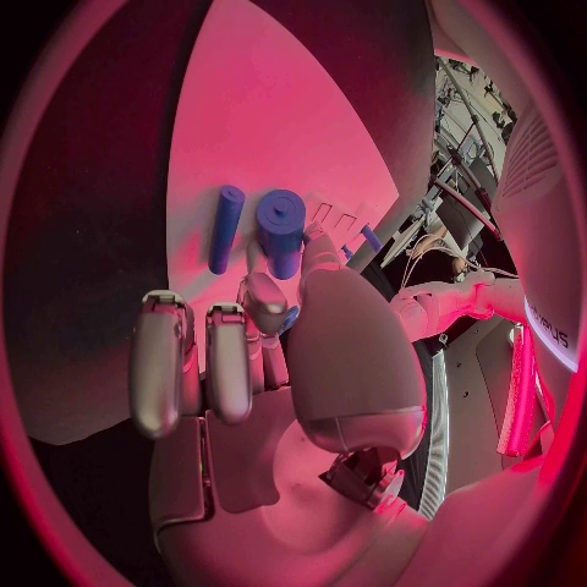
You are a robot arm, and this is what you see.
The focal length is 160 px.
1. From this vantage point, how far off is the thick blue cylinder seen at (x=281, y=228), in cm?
10.5 centimeters
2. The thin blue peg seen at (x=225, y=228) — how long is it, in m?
0.048 meters
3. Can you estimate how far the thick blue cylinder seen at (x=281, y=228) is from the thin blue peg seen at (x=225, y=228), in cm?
3.7 centimeters
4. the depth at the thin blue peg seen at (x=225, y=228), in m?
0.085 meters
